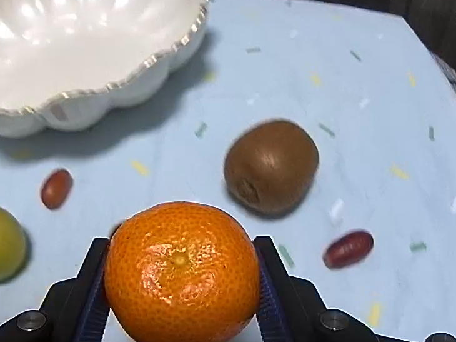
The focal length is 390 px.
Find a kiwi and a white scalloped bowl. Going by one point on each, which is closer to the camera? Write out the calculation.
Kiwi: at (270, 165), depth ~ 21.4 cm
White scalloped bowl: at (62, 44), depth ~ 38.3 cm
Depths: 21.4 < 38.3
Answer: kiwi
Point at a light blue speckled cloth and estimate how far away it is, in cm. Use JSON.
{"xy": [405, 171], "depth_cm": 24.8}
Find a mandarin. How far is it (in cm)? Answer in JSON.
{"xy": [180, 261], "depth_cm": 9.1}
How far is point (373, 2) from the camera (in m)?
0.453
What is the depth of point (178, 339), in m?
0.086
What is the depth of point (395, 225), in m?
0.221
